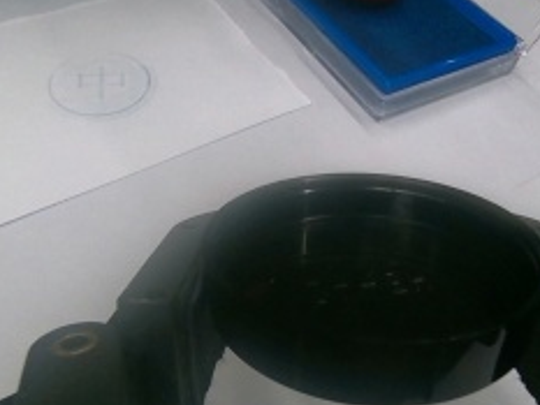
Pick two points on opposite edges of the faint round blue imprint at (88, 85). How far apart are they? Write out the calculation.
Actual size ≈ 3.8 cm
Opposite edges: (49, 85), (149, 85)
Size in the image = 149 − 49 = 100 px
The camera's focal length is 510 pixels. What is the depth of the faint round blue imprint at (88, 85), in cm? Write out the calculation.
Distance = focal length × actual size ÷ size in the image = 510 × 3.8 ÷ 100 = 19.4 cm
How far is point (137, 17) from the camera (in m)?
0.232
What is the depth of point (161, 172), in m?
0.182
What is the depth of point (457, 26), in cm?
23.9
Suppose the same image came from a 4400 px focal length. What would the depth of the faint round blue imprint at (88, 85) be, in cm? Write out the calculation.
Distance = focal length × actual size ÷ size in the image = 4400 × 3.8 ÷ 100 = 167.2 cm
